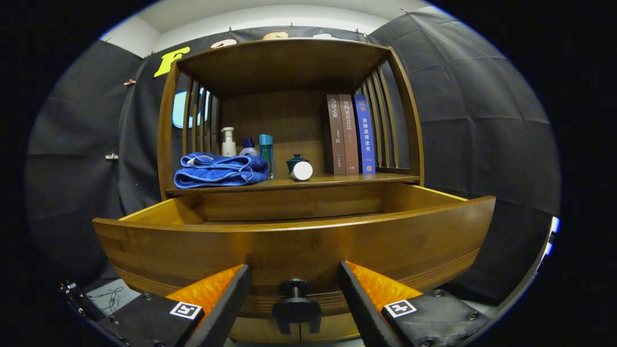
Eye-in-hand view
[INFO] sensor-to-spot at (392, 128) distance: 16.9 in.
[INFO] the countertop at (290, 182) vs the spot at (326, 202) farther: The spot at (326, 202).
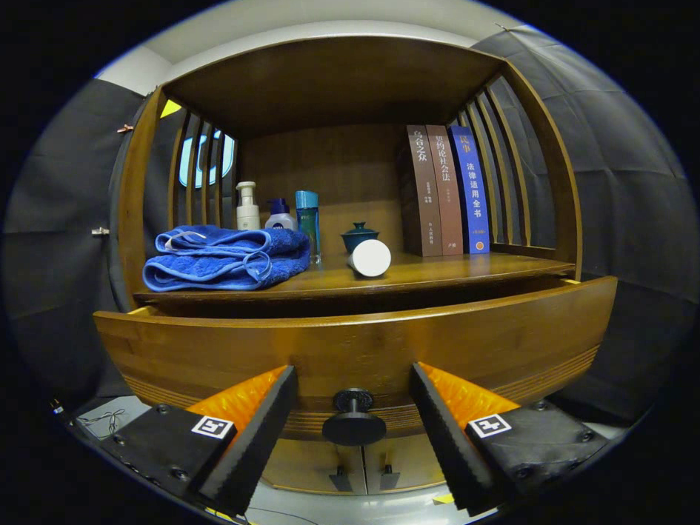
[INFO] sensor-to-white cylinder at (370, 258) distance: 9.0 in.
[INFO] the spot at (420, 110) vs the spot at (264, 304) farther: The spot at (420, 110).
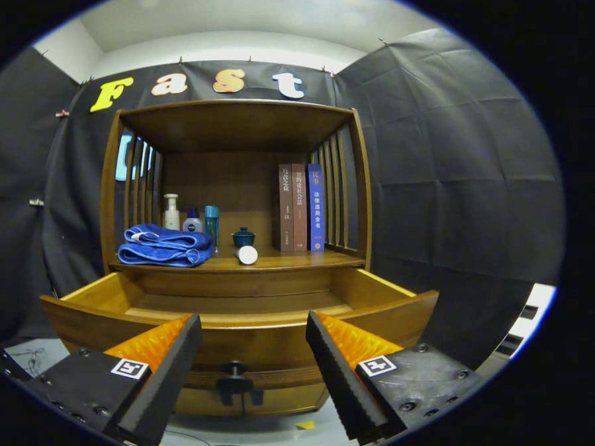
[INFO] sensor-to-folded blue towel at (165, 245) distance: 13.6 in.
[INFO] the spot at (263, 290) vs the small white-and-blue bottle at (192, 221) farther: The small white-and-blue bottle at (192, 221).
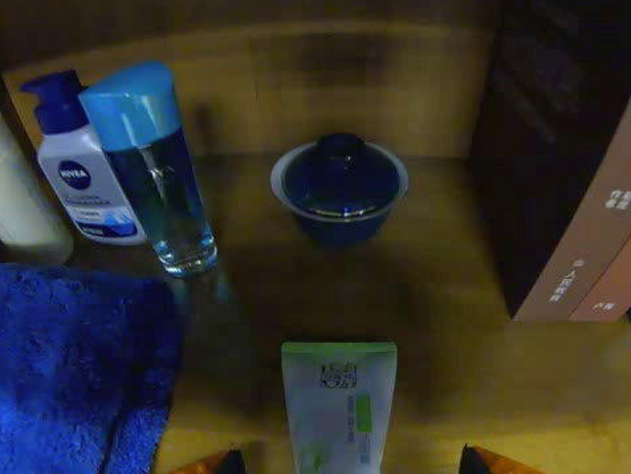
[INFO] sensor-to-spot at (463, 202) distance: 11.4 in.
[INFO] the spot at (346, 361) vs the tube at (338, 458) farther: The spot at (346, 361).
